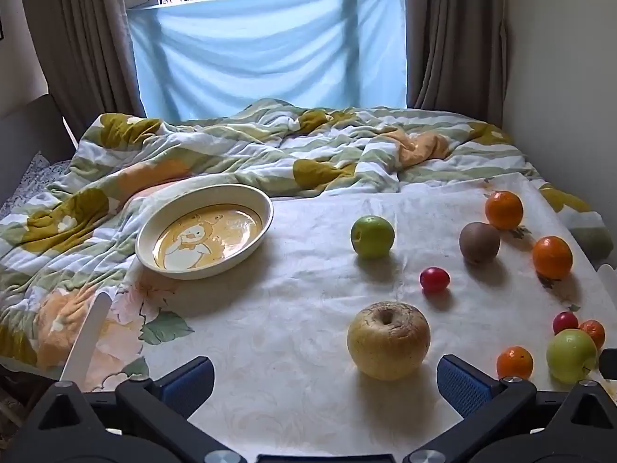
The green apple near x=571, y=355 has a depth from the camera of two hundred fifty-eight millimetres.
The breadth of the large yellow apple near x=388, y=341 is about seventy millimetres.
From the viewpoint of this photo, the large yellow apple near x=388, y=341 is two hundred sixty-seven millimetres away.
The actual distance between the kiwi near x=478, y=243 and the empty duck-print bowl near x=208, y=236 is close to three hundred fifty-three millimetres.
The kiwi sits three hundred eighty-two millimetres from the camera.
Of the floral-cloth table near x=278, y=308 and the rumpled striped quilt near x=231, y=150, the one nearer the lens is the floral-cloth table.
